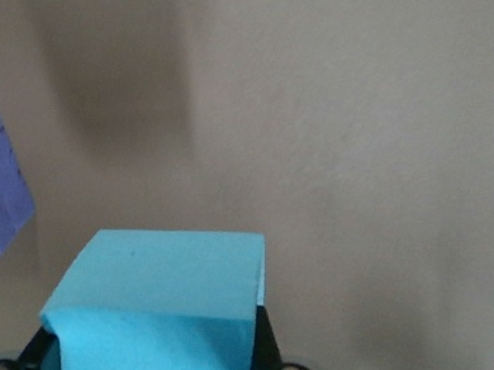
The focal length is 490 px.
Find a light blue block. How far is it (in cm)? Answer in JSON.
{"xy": [150, 312], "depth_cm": 12.8}
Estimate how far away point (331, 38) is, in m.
0.277
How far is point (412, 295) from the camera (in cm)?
33.1
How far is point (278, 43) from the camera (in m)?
0.280
